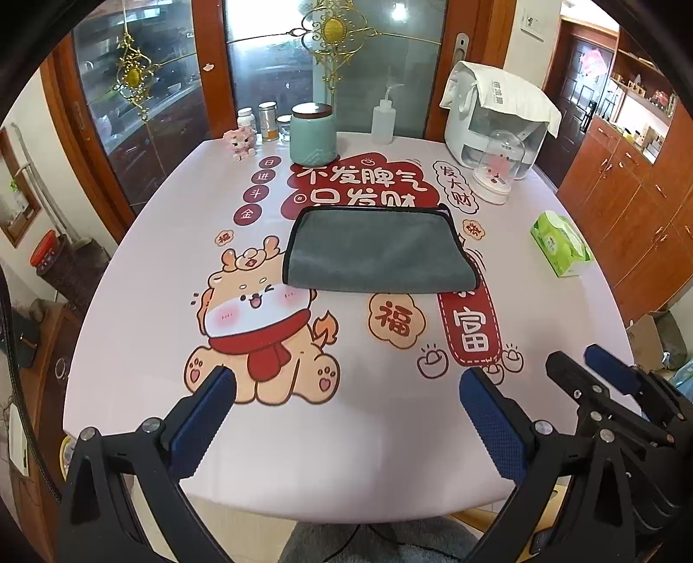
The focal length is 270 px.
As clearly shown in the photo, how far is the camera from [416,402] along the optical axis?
301mm

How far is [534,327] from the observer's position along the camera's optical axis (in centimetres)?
36.1

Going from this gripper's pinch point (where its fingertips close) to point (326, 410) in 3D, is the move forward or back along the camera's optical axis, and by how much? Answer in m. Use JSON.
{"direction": "forward", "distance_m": 0.163}

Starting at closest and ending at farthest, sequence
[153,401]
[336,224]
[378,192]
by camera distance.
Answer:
1. [153,401]
2. [336,224]
3. [378,192]

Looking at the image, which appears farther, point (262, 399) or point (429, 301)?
point (429, 301)

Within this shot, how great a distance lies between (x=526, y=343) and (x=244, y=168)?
692 millimetres

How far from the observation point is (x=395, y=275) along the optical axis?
38.2cm

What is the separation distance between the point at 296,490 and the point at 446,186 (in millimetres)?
638

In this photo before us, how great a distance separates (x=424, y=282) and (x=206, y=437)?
0.35 meters

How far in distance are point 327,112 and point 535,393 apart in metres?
0.65

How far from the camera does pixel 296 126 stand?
0.49 metres

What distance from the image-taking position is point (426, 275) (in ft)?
1.26

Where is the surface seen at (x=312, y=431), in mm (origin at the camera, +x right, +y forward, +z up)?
(-38, 278, -160)

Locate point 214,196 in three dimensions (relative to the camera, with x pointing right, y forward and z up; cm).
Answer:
(-28.5, 50.8, 21.3)

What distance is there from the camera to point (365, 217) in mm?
461

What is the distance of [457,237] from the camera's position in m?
0.45

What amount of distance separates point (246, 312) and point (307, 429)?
18.1 centimetres

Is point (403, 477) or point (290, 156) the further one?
point (290, 156)

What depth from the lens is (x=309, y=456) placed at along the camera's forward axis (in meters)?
0.26

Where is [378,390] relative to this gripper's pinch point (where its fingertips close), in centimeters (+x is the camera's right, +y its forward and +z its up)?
(4.2, 17.8, -8.4)

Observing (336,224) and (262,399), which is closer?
(262,399)

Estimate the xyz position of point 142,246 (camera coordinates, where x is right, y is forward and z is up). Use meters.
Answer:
(-0.416, 0.428, 0.098)

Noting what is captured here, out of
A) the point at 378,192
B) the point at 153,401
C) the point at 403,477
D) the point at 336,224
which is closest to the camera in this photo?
the point at 403,477

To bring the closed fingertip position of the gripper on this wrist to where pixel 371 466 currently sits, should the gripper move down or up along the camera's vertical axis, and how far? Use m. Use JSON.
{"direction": "down", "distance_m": 0.163}

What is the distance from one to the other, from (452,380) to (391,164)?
51.4cm

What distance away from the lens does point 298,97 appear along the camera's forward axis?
63.0 cm

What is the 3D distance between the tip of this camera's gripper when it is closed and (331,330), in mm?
221
